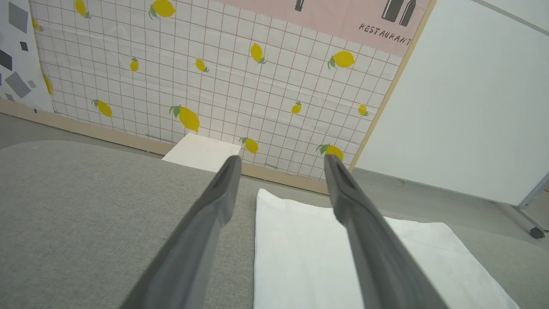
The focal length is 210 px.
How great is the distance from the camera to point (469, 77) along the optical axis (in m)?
0.86

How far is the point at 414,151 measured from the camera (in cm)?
104.3

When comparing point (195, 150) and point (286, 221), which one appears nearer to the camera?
point (286, 221)

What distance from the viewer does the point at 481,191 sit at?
1.14 m

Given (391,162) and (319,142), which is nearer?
(319,142)

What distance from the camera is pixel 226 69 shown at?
728mm

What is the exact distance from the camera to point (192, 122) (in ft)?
2.73

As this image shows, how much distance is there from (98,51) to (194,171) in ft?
2.35

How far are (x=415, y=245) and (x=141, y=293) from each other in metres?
0.38

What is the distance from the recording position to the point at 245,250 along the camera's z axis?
23.7 cm

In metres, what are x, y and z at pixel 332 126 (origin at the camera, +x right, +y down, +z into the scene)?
(0.228, -0.077, 0.805)

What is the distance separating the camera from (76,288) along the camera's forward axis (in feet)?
0.53

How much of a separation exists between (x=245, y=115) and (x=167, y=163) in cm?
48.6

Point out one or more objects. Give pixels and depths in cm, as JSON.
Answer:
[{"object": "lemon-patterned wall", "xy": [171, 86], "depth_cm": 76.6}]

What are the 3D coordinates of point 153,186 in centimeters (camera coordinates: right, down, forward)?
(-16.6, 5.5, 29.0)

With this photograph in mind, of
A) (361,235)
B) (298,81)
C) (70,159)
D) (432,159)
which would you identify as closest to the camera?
(361,235)

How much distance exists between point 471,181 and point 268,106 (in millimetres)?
1205

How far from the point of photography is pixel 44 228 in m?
0.20
